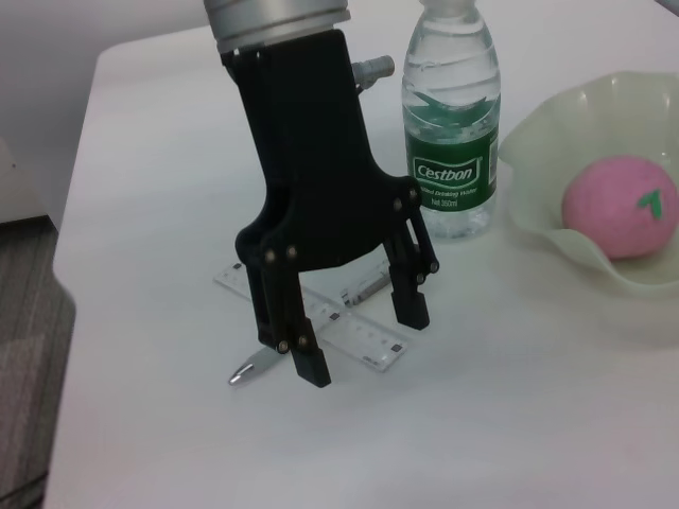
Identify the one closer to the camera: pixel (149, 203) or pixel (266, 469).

Pixel (266, 469), I think.

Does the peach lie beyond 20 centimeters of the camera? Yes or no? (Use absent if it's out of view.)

yes

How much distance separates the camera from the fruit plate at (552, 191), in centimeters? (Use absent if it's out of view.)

It's roughly 43.0 centimeters from the lens.

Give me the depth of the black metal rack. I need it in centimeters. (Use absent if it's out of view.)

absent

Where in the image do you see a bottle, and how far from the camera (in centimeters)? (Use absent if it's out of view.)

(450, 117), 37.7 centimeters

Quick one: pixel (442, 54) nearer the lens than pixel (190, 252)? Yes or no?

yes

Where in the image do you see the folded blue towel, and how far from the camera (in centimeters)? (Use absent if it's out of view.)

absent

